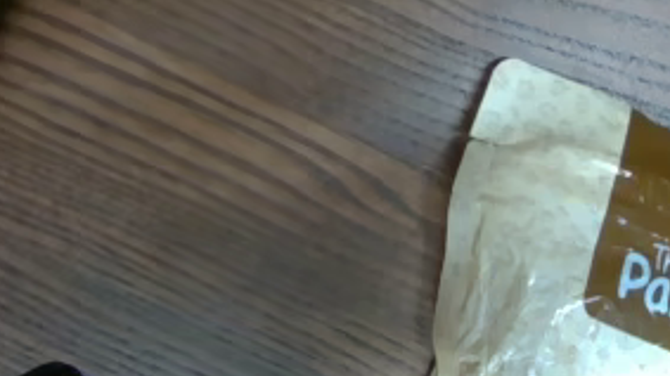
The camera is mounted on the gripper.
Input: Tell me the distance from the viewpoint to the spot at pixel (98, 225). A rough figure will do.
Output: Roughly 245 mm from the viewpoint.
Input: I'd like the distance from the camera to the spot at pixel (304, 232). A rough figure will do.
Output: 241 mm.
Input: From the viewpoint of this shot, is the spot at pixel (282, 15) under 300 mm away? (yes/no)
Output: yes
